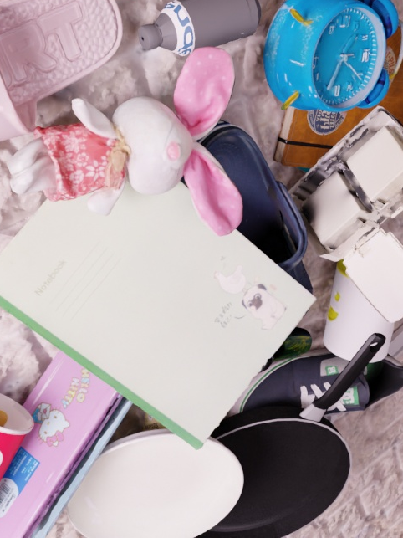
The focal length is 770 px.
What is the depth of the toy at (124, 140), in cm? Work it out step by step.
Edge pixels: (12, 188), (237, 189)
Real size parallel to the image plane ≈ 18.2 cm
Apparent size = sqrt((237 - 12)^2 + (189 - 188)^2) = 225 px
Depth = focal length * real size / apparent size = 770 * 18.2 / 225 = 62.3 cm
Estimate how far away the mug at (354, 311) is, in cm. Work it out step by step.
Edge pixels: (342, 260), (342, 358)
Real size parallel to the image plane ≈ 11.6 cm
Apparent size = 358 - 260 = 98 px
Depth = focal length * real size / apparent size = 770 * 11.6 / 98 = 91.1 cm
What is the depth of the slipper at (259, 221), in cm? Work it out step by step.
Edge pixels: (215, 126), (312, 292)
Real size parallel to the image plane ≈ 19.0 cm
Apparent size = sqrt((312 - 215)^2 + (292 - 126)^2) = 192 px
Depth = focal length * real size / apparent size = 770 * 19.0 / 192 = 76.2 cm
